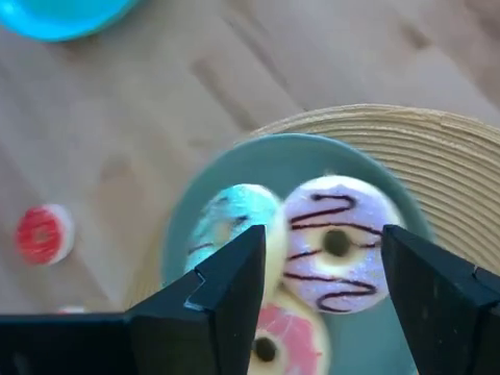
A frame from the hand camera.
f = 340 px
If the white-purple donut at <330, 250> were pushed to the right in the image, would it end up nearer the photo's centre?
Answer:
no
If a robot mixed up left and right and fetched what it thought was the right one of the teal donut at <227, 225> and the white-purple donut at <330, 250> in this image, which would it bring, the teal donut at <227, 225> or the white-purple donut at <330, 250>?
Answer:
the teal donut
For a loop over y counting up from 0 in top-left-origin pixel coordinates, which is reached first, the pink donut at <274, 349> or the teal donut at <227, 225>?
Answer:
the teal donut
